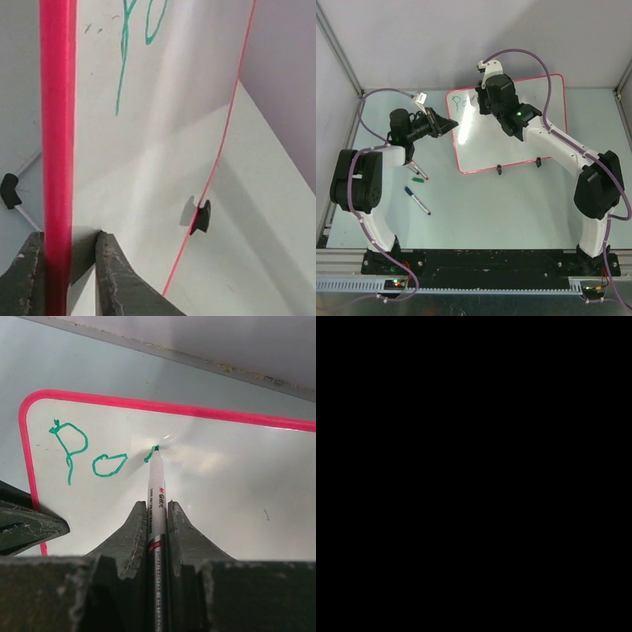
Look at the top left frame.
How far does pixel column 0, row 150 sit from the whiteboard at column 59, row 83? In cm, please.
roughly 26.5cm
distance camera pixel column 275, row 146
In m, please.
roughly 0.782m
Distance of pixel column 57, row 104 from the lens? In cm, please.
roughly 9.7cm
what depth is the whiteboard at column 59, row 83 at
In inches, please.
roughly 3.7in
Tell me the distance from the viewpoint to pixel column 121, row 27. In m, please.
roughly 0.124m
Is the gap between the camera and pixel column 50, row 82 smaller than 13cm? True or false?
true
